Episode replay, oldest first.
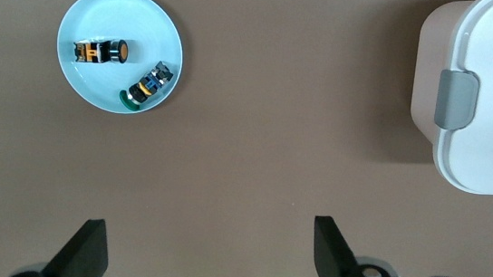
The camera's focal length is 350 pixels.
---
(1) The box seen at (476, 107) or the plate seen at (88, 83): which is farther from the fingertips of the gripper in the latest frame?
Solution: The plate
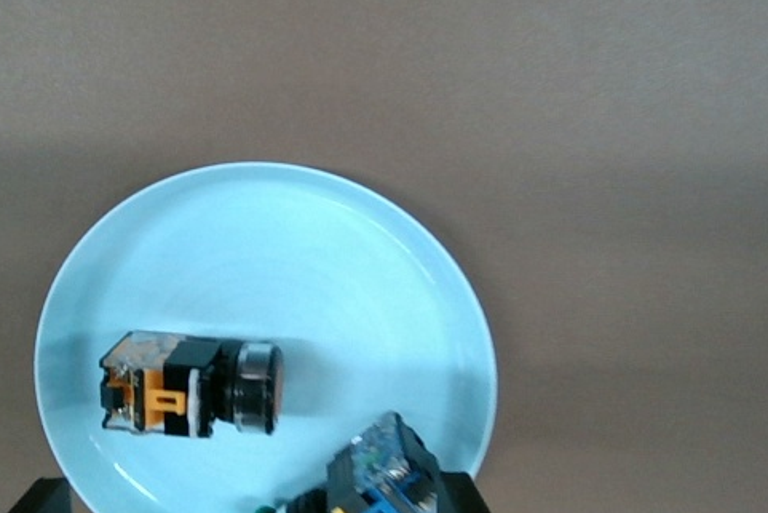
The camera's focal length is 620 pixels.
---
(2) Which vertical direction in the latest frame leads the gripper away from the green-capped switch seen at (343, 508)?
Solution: Up
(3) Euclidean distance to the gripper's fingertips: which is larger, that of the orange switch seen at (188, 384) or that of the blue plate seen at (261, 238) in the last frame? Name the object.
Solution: The blue plate
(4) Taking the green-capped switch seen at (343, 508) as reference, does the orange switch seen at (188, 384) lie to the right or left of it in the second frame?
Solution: Left
